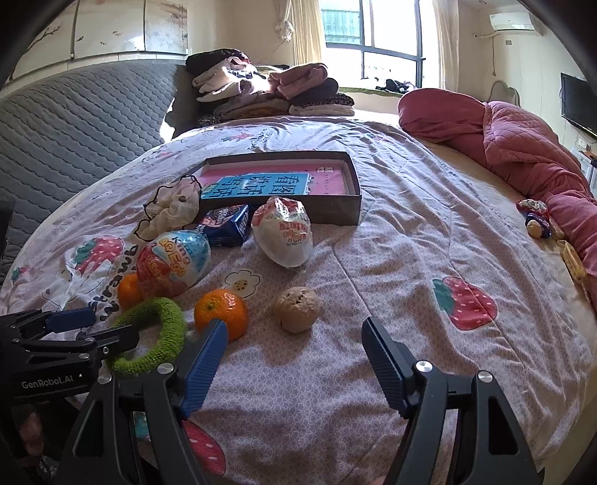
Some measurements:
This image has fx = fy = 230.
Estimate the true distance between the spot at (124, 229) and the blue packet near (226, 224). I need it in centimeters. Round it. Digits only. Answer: 23
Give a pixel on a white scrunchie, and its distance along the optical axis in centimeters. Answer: (172, 209), 21 cm
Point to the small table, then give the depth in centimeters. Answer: No small table in view.
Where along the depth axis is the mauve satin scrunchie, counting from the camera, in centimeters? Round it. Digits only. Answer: Not in view.
